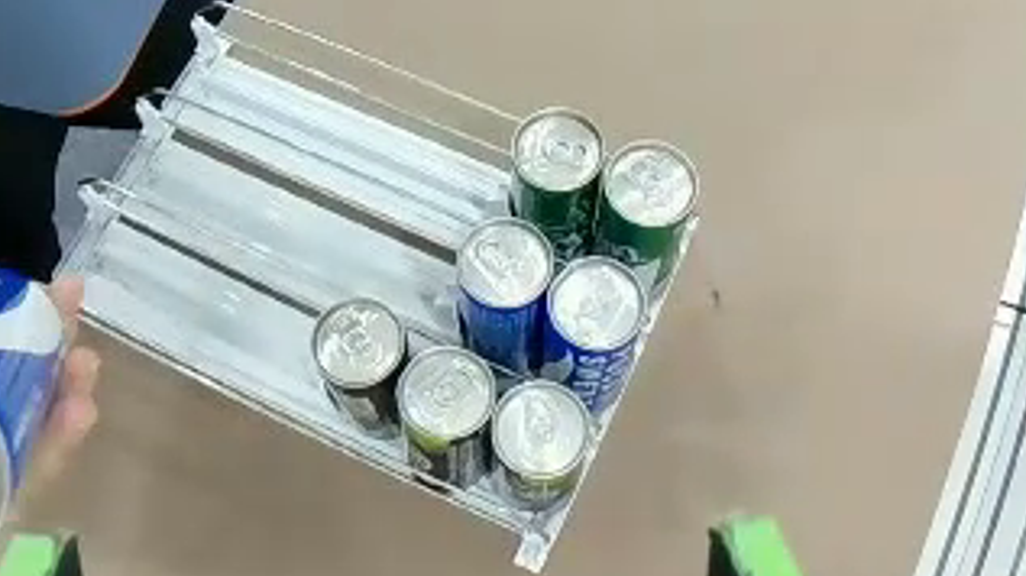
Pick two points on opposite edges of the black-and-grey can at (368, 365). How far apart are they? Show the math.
Physical span ~ 4.5 cm
Edges: (318, 365), (402, 365)
Span in the image = 402 - 318 = 84 px
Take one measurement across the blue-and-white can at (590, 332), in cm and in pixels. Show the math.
Physical span ~ 4.9 cm
Edges: (544, 320), (634, 345)
Span in the image = sqrt((634 - 544)**2 + (345 - 320)**2) = 93 px
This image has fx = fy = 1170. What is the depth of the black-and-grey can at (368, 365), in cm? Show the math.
Distance from the camera = focal length * physical span / span in the image = 1170 * 4.5 / 84 = 62.7 cm
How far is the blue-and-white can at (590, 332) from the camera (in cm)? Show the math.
Distance from the camera = focal length * physical span / span in the image = 1170 * 4.9 / 93 = 61.6 cm
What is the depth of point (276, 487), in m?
0.71
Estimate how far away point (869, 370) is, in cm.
70.8
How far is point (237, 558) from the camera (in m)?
0.69
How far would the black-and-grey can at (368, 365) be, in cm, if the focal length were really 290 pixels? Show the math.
Distance from the camera = focal length * physical span / span in the image = 290 * 4.5 / 84 = 15.5 cm
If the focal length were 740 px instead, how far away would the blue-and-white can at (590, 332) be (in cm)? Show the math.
Distance from the camera = focal length * physical span / span in the image = 740 * 4.9 / 93 = 39.0 cm
